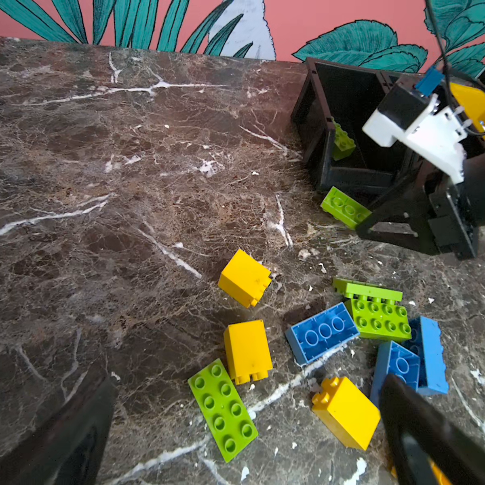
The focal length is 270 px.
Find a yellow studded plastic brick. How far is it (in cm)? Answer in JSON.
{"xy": [344, 408], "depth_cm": 22.2}
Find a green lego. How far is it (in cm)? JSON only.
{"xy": [233, 430], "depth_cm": 21.7}
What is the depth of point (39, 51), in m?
0.394
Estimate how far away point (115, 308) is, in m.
0.252
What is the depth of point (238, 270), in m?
0.261
